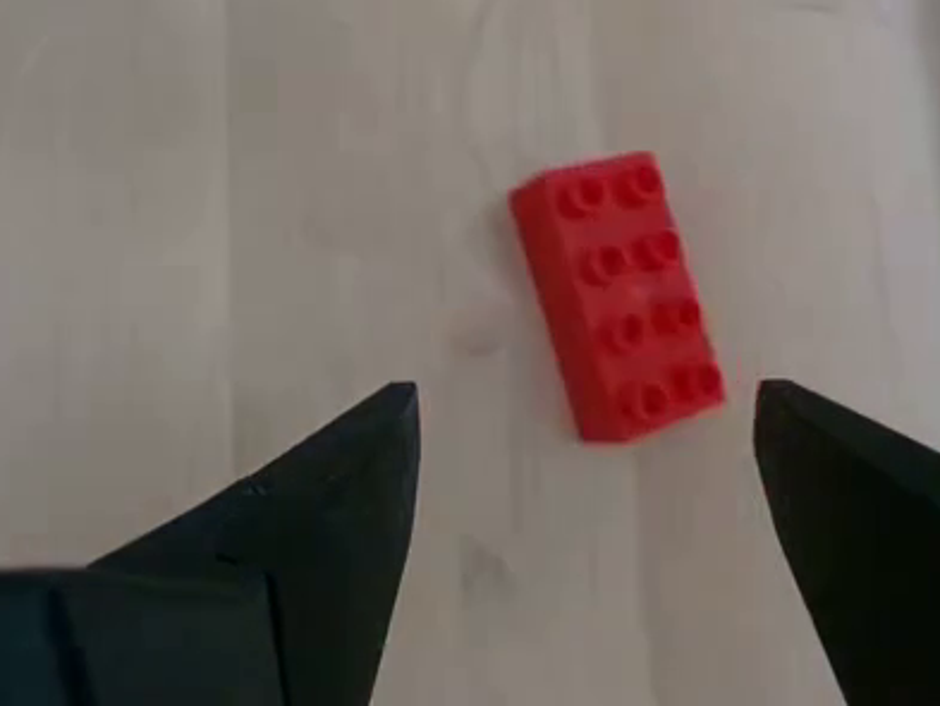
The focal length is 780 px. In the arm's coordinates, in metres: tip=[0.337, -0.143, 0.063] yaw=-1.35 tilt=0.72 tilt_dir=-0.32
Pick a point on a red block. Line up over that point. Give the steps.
Red block: pixel (589, 207)
Going straight down, the gripper lands at: (439, 432)
Offset right in the picture ≈ 0.025 m
Offset up in the picture ≈ 0.047 m
Picture right, in the arm's axes = (cos(yaw), sin(yaw)) = (cos(-1.35), sin(-1.35)) = (0.219, -0.976)
Picture up, in the arm's axes = (-sin(yaw), cos(yaw)) = (0.976, 0.219)
Move = offset right * picture right + offset up * picture up = 0.025 * (0.219, -0.976) + 0.047 * (0.976, 0.219) = (0.051, -0.014) m
Target = tip + move = (0.337, -0.143) + (0.051, -0.014) = (0.388, -0.157) m
Distance to move = sqrt(0.051^2 + (-0.014)^2) = 0.053 m
Lined up to begin with (within 0.02 m)? 0.053 >= 0.02, so no
